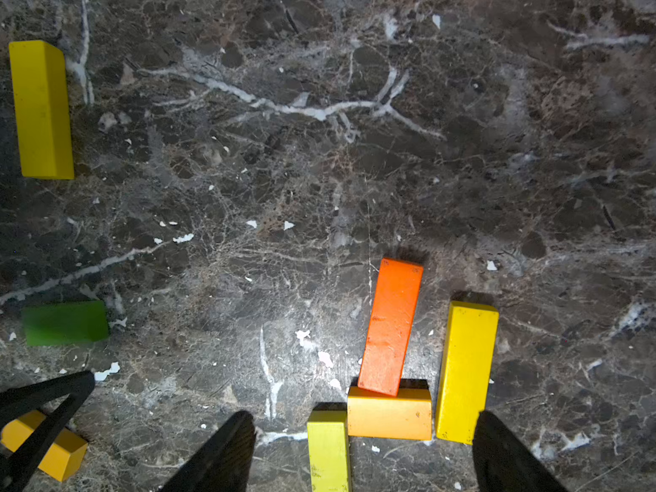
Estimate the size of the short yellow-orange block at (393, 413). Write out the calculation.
Physical size: about 5.9 cm
Edges: (348, 412), (431, 414)
Size in pixels = sqrt((431 - 348)^2 + (414 - 412)^2) = 83 px
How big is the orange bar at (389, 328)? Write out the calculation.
Physical size: about 8.9 cm
Edges: (377, 392), (403, 262)
Size in pixels = sqrt((403 - 377)^2 + (392 - 262)^2) = 133 px
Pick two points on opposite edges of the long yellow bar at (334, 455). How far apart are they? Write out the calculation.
Physical size: about 3.0 cm
Edges: (309, 457), (348, 454)
Size in pixels = sqrt((348 - 309)^2 + (457 - 454)^2) = 39 px
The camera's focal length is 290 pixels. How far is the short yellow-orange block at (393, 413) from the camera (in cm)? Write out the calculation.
Distance = focal length * physical size / size in pixels = 290 * 5.9 / 83 = 20.6 cm
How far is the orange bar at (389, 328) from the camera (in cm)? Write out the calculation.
Distance = focal length * physical size / size in pixels = 290 * 8.9 / 133 = 19.4 cm
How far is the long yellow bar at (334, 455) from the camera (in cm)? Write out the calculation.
Distance = focal length * physical size / size in pixels = 290 * 3.0 / 39 = 22.3 cm
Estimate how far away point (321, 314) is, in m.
0.218
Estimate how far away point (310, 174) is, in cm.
20.8
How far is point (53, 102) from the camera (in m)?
0.212
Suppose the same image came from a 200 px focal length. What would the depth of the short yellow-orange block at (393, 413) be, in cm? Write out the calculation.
Distance = focal length * physical size / size in pixels = 200 * 5.9 / 83 = 14.2 cm
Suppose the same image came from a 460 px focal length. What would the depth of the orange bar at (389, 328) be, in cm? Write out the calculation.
Distance = focal length * physical size / size in pixels = 460 * 8.9 / 133 = 30.8 cm
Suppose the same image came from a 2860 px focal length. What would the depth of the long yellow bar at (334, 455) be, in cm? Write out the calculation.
Distance = focal length * physical size / size in pixels = 2860 * 3.0 / 39 = 220.0 cm
